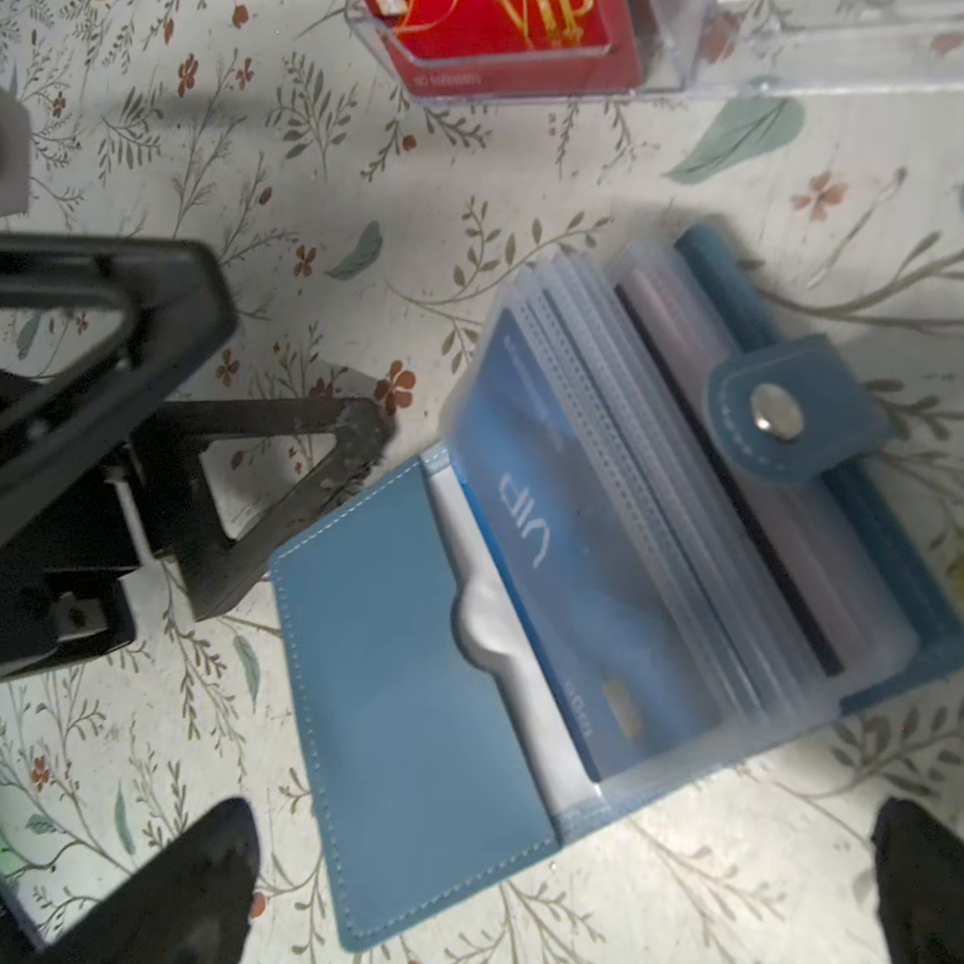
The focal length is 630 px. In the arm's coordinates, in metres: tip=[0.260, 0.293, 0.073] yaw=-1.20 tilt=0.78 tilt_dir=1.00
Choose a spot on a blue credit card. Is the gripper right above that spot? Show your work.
Blue credit card: at (617, 664)
Where the gripper would land: (650, 772)
Error right in the picture ≈ -0.006 m
Error up in the picture ≈ 0.020 m
Picture right, in the arm's axes = (cos(yaw), sin(yaw)) = (cos(-1.20), sin(-1.20)) = (0.362, -0.932)
Picture up, in the arm's axes = (-sin(yaw), cos(yaw)) = (0.932, 0.362)
Move = error right × picture right + error up × picture up = -0.006 × (0.362, -0.932) + 0.020 × (0.932, 0.362) = (0.016, 0.013) m
Target = tip + move = (0.260, 0.293) + (0.016, 0.013) = (0.276, 0.306) m
Distance to move = √(0.016² + 0.013²) = 0.021 m
Lined up (within 0.02 m)? 0.021 ≥ 0.02, so no
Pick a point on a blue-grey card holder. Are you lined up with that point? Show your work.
Blue-grey card holder: at (425, 796)
Where the gripper would land: (650, 772)
Error right in the picture ≈ -0.062 m
Error up in the picture ≈ -0.015 m
Picture right, in the arm's axes = (cos(yaw), sin(yaw)) = (cos(-1.20), sin(-1.20)) = (0.362, -0.932)
Picture up, in the arm's axes = (-sin(yaw), cos(yaw)) = (0.932, 0.362)
Move = error right × picture right + error up × picture up = -0.062 × (0.362, -0.932) + (-0.015) × (0.932, 0.362) = (-0.036, 0.052) m
Target = tip + move = (0.260, 0.293) + (-0.036, 0.052) = (0.224, 0.345) m
Distance to move = √((-0.036)² + 0.052²) = 0.063 m
Lined up (within 0.02 m)? 0.063 ≥ 0.02, so no
